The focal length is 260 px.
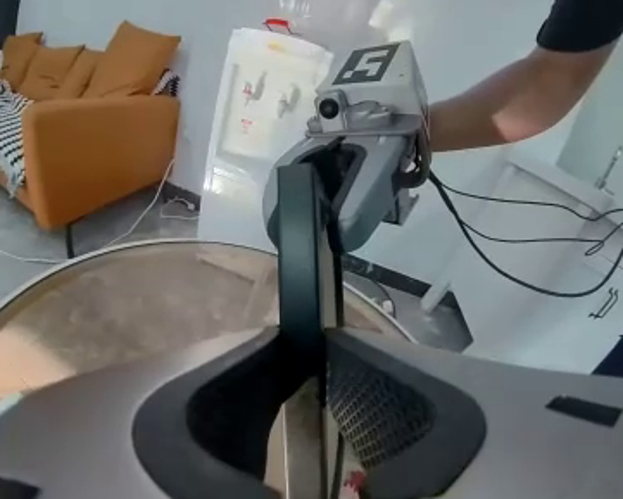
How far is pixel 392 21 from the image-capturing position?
71.0 centimetres

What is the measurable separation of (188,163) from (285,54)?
0.801m

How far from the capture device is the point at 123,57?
2.536 ft

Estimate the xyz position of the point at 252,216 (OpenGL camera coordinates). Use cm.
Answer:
(-20.1, 11.0, -87.3)

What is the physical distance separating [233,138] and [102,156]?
494 mm

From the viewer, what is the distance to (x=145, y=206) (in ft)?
3.730

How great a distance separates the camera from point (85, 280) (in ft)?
0.990

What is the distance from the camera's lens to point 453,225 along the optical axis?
3.610 feet

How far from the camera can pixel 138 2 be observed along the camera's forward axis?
747mm

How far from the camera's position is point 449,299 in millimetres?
1284

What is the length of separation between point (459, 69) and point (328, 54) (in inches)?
22.31

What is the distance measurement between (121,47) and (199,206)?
2.848ft

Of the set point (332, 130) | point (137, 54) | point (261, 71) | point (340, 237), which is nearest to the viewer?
point (340, 237)

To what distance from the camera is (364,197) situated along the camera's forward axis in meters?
0.139

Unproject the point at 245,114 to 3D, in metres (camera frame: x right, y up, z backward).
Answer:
(-0.198, 0.402, -0.700)

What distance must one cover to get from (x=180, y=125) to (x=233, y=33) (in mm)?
644

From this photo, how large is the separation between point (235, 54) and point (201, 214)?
54.7cm

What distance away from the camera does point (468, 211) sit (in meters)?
1.061

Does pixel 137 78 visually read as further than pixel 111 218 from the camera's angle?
No

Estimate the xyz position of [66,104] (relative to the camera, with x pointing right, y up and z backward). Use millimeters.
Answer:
(-732, 401, -510)

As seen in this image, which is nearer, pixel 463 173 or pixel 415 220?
pixel 463 173

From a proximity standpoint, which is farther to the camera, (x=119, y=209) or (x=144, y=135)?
(x=119, y=209)

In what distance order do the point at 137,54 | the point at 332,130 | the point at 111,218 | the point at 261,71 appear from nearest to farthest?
the point at 332,130
the point at 261,71
the point at 137,54
the point at 111,218
